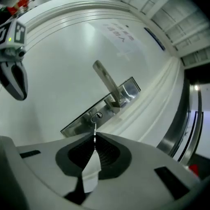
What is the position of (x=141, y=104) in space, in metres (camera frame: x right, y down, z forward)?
(0.139, -0.002, 0.220)

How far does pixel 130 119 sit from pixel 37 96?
0.339 m

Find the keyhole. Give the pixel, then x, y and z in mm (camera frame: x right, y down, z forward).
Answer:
(96, 117), at (-27, 40, 193)

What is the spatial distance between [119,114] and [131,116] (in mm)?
44

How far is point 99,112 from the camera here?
7.68 inches

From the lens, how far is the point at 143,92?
24.8 centimetres

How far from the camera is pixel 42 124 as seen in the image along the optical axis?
0.494ft

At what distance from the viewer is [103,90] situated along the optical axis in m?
0.208

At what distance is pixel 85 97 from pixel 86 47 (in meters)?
0.204

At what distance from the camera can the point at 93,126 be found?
0.627 ft

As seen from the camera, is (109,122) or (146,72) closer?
(109,122)

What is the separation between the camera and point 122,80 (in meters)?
0.227

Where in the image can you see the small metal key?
(95, 128)

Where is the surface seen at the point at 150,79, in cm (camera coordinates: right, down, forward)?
(23.0, -12.4, 26.9)

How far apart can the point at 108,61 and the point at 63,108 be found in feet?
0.785

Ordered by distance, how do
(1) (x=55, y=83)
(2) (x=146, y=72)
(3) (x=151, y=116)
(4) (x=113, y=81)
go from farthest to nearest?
(2) (x=146, y=72) > (3) (x=151, y=116) > (1) (x=55, y=83) > (4) (x=113, y=81)

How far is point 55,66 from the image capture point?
15.8 centimetres

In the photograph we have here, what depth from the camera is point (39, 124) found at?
148 millimetres

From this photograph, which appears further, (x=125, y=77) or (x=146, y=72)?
(x=146, y=72)
